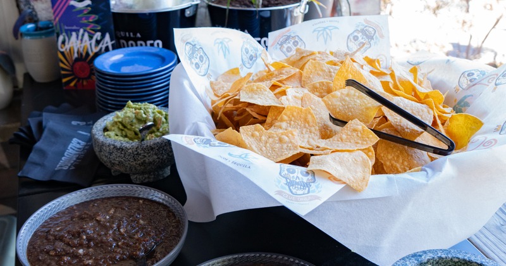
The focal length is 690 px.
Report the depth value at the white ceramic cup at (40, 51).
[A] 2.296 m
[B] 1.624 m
B
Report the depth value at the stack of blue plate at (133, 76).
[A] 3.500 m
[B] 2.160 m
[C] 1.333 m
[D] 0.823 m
C
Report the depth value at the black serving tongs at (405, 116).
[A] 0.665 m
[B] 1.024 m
B
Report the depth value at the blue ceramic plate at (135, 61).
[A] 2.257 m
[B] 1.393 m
B
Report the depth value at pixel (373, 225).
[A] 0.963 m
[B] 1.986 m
A
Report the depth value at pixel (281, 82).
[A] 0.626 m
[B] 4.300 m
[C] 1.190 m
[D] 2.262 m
C
